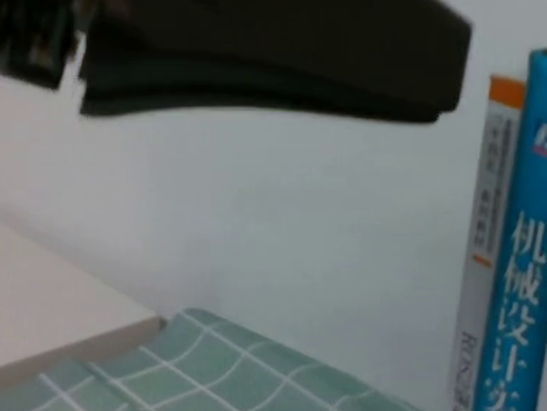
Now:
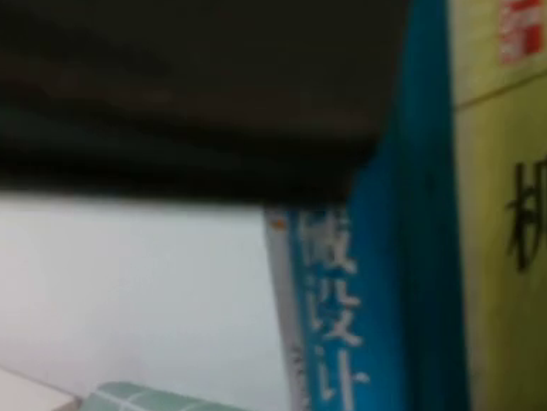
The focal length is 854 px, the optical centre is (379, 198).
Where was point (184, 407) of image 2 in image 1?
[257, 342]
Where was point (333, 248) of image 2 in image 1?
[522, 279]
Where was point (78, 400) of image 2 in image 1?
[160, 317]
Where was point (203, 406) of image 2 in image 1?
[273, 344]
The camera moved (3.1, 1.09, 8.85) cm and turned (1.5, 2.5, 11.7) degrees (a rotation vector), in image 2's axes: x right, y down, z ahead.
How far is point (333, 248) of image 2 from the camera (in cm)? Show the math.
Same point in image 1: (522, 279)
Lens distortion: small
With the camera's turn undone = (522, 279) rotated by (-1.5, -2.5, -11.7) degrees = (500, 274)
Disparity in x = 500 - 333 = 167 px
Pixels from centre = 500 - 379 = 121 px
Depth = (focal length · move right - pixels from centre · move ahead) / disparity = (854 · 3.1 - 121 · 8.85) / 167 = (2647.4 - 1070.85) / 167 = 1576.55 / 167 = 9.4 cm
